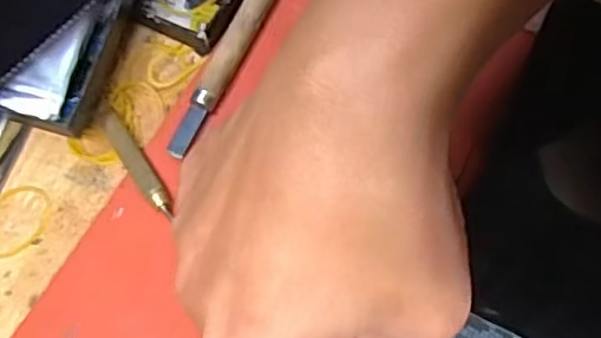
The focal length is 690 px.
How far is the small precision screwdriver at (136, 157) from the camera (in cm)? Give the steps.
Edge pixels: (103, 112), (171, 218)
Actual span across the view: about 5.2 cm
Apparent span = sqrt((171 - 103)^2 + (218 - 112)^2) = 126 px
Distance = focal length * actual span / apparent span = 690 * 5.2 / 126 = 28.5 cm
